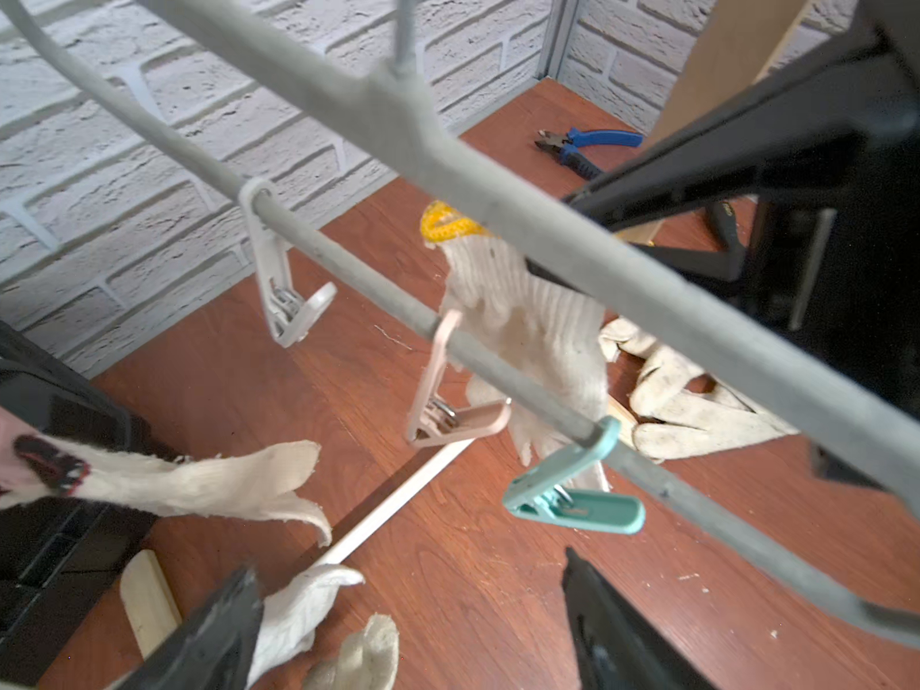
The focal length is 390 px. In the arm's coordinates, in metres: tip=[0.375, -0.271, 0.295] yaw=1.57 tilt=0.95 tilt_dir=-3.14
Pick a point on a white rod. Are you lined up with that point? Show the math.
White rod: at (391, 504)
Where the gripper would land, going straight down: (421, 574)
Error right in the image ≈ -0.026 m
Error up in the image ≈ 0.053 m
Image right, in the arm's axes = (cos(yaw), sin(yaw)) = (cos(1.57), sin(1.57)) = (0.001, 1.000)
Image up, in the arm's axes = (-sin(yaw), cos(yaw)) = (-1.000, 0.001)
Move = error right × image right + error up × image up = -0.026 × (0.001, 1.000) + 0.053 × (-1.000, 0.001) = (-0.053, -0.026) m
New position = tip + move = (0.375, -0.271) + (-0.053, -0.026) = (0.322, -0.297) m
Distance to move = √((-0.053)² + (-0.026)²) = 0.059 m
Lined up (within 0.02 m)? 0.059 ≥ 0.02, so no
